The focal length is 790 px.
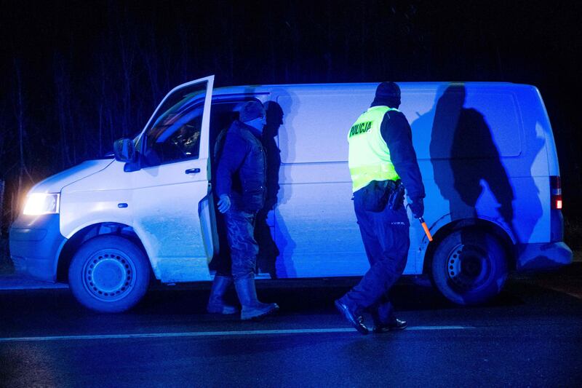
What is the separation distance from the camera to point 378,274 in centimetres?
597

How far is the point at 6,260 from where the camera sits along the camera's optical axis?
11.2 metres

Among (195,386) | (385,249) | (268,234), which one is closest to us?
(195,386)

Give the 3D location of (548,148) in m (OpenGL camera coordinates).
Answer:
(2.42, 0.43, -7.44)

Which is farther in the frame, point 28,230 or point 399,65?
point 399,65

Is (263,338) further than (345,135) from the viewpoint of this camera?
No

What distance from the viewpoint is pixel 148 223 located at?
7180 millimetres

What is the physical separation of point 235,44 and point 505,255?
13.5 m

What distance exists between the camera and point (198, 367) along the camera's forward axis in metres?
5.22

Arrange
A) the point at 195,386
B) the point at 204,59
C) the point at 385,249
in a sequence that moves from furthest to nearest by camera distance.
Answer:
1. the point at 204,59
2. the point at 385,249
3. the point at 195,386

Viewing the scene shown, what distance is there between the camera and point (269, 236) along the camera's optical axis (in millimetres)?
7219

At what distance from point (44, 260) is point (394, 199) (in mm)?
3380

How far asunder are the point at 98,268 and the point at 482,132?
379 centimetres

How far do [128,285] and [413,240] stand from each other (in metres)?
2.67

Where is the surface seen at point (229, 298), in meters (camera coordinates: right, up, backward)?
(-0.62, -1.06, -8.02)

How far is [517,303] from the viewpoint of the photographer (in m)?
7.45

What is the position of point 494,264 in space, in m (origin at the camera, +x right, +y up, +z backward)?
(1.90, -0.66, -7.37)

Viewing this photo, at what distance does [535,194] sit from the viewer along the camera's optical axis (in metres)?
7.41

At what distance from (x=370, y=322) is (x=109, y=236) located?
8.33 feet

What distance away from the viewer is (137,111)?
1727 cm

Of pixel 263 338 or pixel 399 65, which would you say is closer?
pixel 263 338

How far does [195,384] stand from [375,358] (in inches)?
50.3

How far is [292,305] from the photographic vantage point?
760cm
